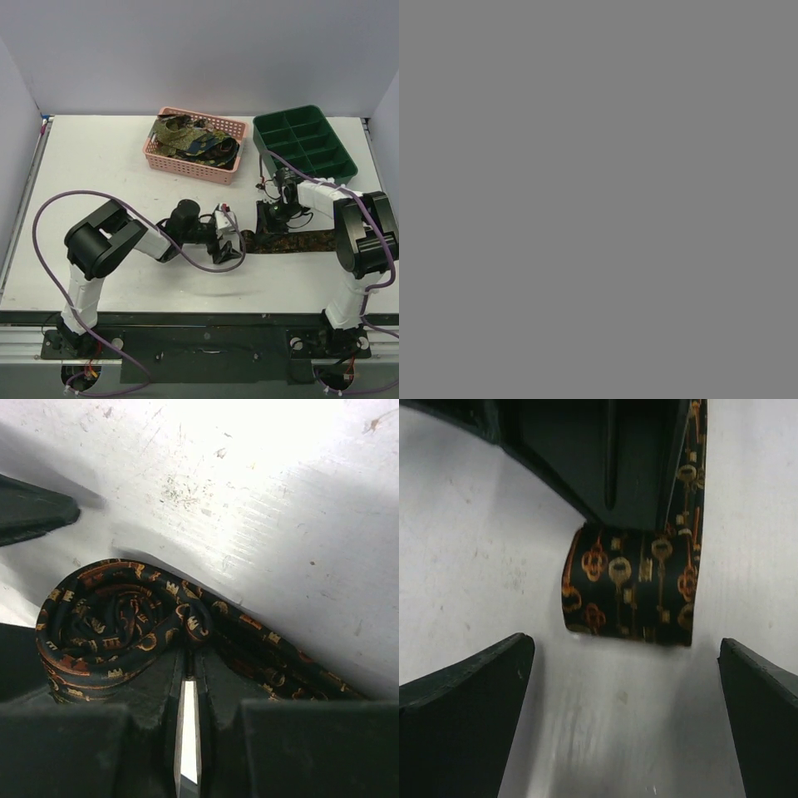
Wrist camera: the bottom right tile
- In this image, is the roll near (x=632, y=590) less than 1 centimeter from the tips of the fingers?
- No.
